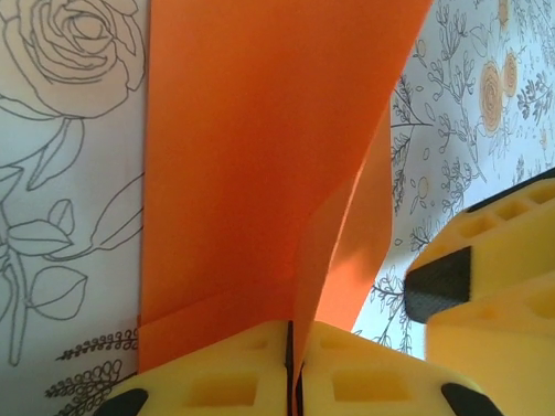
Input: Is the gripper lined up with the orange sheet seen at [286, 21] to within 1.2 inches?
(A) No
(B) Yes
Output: A
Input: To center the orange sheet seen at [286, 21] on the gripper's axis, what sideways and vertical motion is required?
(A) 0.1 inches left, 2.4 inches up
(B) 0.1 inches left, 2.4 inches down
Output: A
